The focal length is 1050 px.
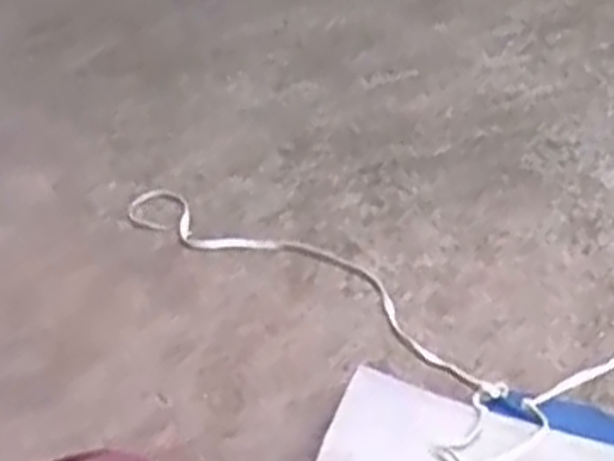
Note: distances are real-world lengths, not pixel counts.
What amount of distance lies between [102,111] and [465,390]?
0.614 m

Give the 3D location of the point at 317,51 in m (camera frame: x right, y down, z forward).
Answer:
(0.013, -0.238, 1.411)

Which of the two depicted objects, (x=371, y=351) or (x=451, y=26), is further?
(x=451, y=26)

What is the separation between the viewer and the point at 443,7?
150.5 centimetres

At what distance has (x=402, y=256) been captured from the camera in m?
1.115

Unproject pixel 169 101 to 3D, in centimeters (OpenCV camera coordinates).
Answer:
(-17.3, -16.3, 132.5)

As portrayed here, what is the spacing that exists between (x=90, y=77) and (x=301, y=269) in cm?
43.6

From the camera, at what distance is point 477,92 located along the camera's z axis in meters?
1.331

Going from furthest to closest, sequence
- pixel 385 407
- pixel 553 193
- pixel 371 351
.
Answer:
1. pixel 553 193
2. pixel 371 351
3. pixel 385 407

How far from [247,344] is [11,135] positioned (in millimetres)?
463

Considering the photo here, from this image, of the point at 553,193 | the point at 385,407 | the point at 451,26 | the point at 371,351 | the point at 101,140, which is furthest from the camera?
the point at 451,26

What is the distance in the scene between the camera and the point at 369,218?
3.827 ft

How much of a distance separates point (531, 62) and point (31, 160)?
650 mm

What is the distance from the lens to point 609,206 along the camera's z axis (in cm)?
115.3

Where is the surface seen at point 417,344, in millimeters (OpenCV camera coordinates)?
(107, 111, 1028)

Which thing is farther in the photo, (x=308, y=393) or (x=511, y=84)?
(x=511, y=84)

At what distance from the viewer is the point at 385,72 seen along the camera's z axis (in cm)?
136.9

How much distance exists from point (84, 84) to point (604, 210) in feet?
2.137

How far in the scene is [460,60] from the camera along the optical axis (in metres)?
1.385

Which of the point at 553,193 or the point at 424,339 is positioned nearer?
the point at 424,339

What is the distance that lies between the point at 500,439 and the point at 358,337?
0.608 ft

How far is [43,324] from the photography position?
3.522 feet

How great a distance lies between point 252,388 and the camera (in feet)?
3.279
